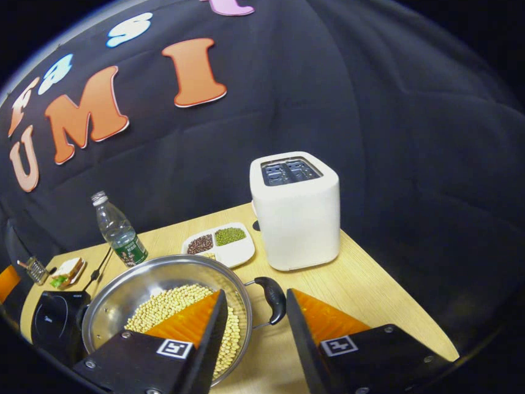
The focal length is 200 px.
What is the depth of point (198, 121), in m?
0.504
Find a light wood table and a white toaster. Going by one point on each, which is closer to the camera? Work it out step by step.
Light wood table: at (369, 300), depth ≈ 19.9 cm
White toaster: at (296, 211), depth ≈ 24.0 cm
Depths: 19.9 < 24.0
Closer: light wood table
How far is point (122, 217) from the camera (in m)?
0.293
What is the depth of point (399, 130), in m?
0.448
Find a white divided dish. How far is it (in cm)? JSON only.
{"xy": [222, 246], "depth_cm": 38.4}
